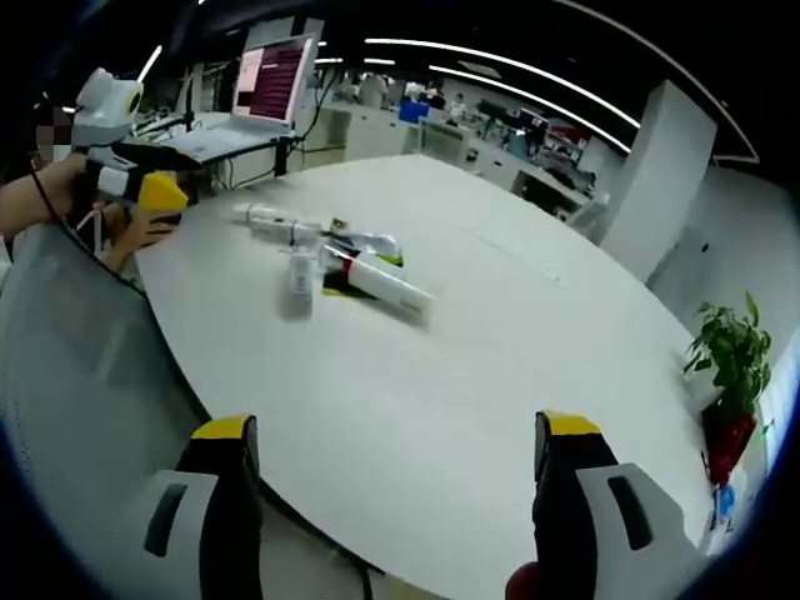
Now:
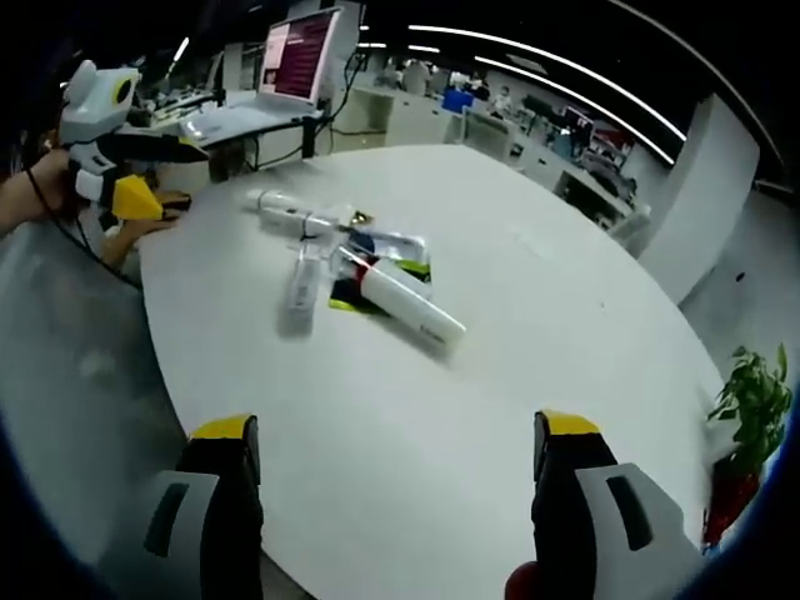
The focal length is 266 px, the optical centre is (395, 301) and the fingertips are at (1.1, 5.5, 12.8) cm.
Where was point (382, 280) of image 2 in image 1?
[364, 269]
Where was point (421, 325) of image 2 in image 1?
[401, 300]
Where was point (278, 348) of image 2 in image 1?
[281, 329]
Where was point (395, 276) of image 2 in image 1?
[375, 265]
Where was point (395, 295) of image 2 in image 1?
[377, 280]
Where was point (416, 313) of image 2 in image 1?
[395, 291]
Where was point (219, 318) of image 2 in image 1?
[226, 310]
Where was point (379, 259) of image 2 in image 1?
[360, 252]
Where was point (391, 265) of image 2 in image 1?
[371, 257]
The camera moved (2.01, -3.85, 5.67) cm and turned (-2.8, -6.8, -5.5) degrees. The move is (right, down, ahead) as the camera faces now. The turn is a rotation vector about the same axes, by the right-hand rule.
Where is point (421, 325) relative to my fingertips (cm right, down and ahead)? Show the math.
Same point in image 1: (401, 300)
Lens distortion: small
Without the rotation = (401, 300) rotated by (2.8, 6.8, 5.5) degrees = (434, 289)
Disparity in y = 289 − 325 = -36 px
Pixels from centre = 289 − 301 = -12 px
Depth = (focal length × move down − pixels from centre × move ahead) / disparity = (266 × (-3.85) − (-12) × 5.67) / (-36) = (-1024.1 − (-68.04)) / (-36) = -956.06 / (-36) = 26.6 cm
Right of the camera = (x − centre x) × depth / focal length = (421 − 395) × 26.6 / 266 = 2.6 cm
Down from the camera = (y − centre y) × depth / focal length = (325 − 301) × 26.6 / 266 = 2.4 cm
Offset = (right, down, depth) − fingertips = (2.6, 2.4, 26.6) − (1.1, 5.5, 12.8) = (1.5, -3.1, 13.8) cm
Would closing now pinch that exact spot? no
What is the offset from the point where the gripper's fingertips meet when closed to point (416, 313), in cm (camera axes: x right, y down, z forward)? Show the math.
Same point in image 1: (395, 291)
Lens distortion: small
Without the rotation = (395, 291) rotated by (2.8, 6.8, 5.5) degrees = (428, 279)
Disparity in y = 279 − 313 = -34 px
Pixels from centre = 279 − 301 = -22 px
Depth = (focal length × move down − pixels from centre × move ahead) / disparity = (266 × (-3.85) − (-22) × 5.67) / (-34) = (-1024.1 − (-124.74)) / (-34) = -899.36 / (-34) = 26.5 cm
Right of the camera ≈ 2.2 cm
Down from the camera ≈ 1.1 cm
Offset = (right, down, depth) − fingertips = (2.2, 1.1, 26.5) − (1.1, 5.5, 12.8) = (1.1, -4.4, 13.7) cm
Would closing now pinch that exact spot? no
